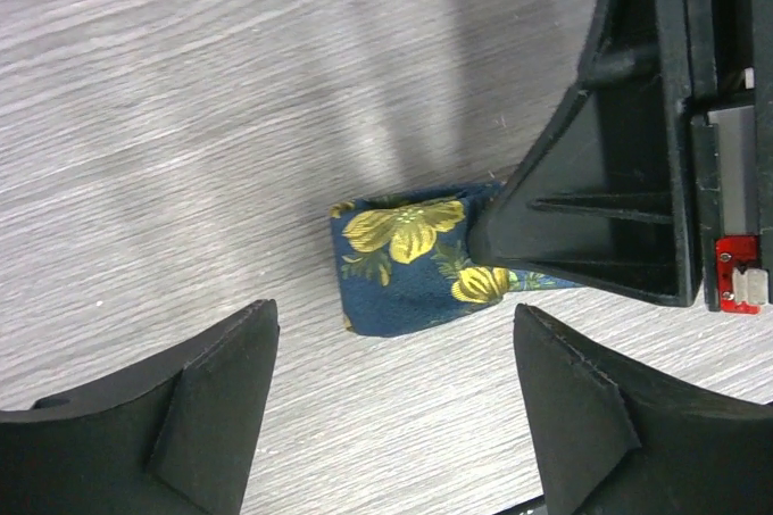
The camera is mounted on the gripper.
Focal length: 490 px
> The gripper tips — how far from the fabric at (414, 285)? Tell me briefly.
The separation between the fingertips and the fabric at (414, 285) measures 28 millimeters.
